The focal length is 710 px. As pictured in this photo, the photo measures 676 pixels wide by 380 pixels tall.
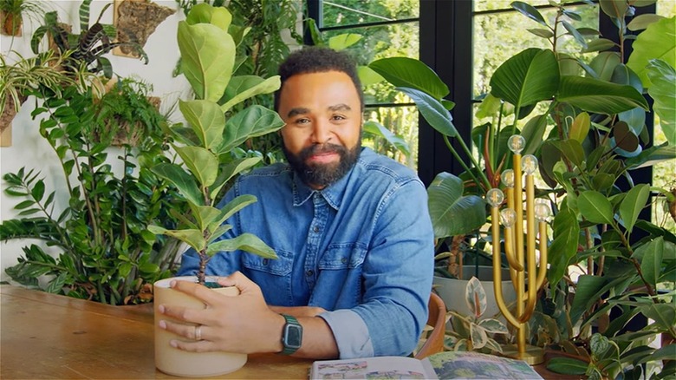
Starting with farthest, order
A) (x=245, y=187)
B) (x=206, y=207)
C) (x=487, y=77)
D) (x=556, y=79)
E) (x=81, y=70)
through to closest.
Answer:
(x=487, y=77) → (x=81, y=70) → (x=556, y=79) → (x=245, y=187) → (x=206, y=207)

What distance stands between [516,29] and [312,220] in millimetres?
1953

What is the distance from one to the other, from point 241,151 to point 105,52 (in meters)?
0.61

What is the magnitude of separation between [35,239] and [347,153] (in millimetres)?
1625

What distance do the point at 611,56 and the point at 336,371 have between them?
160 cm

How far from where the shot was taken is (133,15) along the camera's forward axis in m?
2.93

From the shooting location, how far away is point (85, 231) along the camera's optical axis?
253 centimetres

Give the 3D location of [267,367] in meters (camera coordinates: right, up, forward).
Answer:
(-0.12, -0.29, 1.17)

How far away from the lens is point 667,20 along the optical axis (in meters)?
2.09

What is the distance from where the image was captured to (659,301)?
2.01 metres

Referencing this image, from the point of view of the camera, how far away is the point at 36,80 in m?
2.35

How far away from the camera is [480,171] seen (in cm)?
223

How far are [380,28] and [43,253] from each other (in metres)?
1.90

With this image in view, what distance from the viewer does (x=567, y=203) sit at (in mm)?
1942

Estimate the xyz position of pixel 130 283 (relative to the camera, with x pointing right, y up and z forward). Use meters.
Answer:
(-0.79, -0.36, 2.72)

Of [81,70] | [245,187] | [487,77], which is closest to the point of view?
[245,187]

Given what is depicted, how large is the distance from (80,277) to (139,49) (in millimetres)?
888

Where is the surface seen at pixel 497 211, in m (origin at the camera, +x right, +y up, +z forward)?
(0.39, -0.05, 1.76)

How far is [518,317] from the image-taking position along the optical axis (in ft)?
6.12

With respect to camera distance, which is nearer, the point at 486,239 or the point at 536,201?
the point at 536,201

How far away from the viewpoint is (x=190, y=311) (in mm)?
1068

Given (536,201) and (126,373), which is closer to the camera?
(126,373)

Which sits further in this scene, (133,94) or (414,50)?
(414,50)
